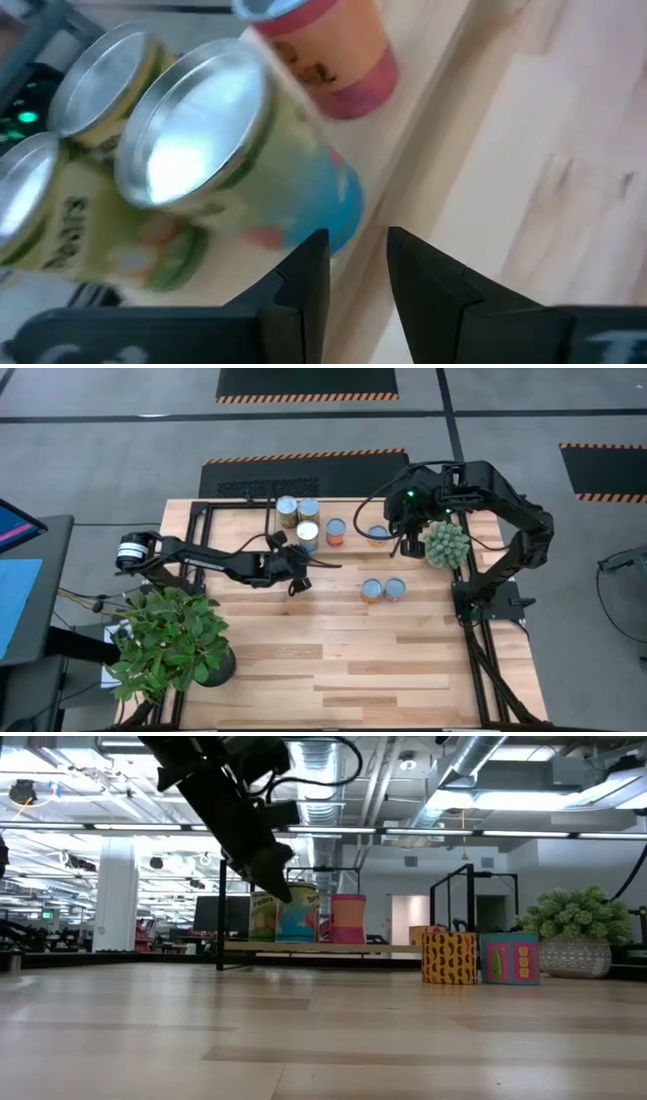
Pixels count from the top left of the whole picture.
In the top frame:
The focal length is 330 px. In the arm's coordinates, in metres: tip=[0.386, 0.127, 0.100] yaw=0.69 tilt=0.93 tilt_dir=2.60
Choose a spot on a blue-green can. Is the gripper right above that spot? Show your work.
Blue-green can: at (244, 152)
Where the gripper would land: (415, 296)
Offset right in the image ~ -0.024 m
Offset up in the image ~ 0.021 m
Image right, in the arm's axes = (cos(yaw), sin(yaw)) = (cos(0.69), sin(0.69)) = (0.771, 0.637)
Image up, in the arm's axes = (-sin(yaw), cos(yaw)) = (-0.637, 0.771)
Move = offset right * image right + offset up * image up = -0.024 * (0.771, 0.637) + 0.021 * (-0.637, 0.771) = (-0.032, 0.001) m
Goal = tip + move = (0.386, 0.127) + (-0.032, 0.001) = (0.354, 0.128) m
Distance to move = sqrt((-0.032)**2 + 0.001**2) = 0.032 m
Lined up (within 0.02 m)? 0.032 >= 0.02, so no
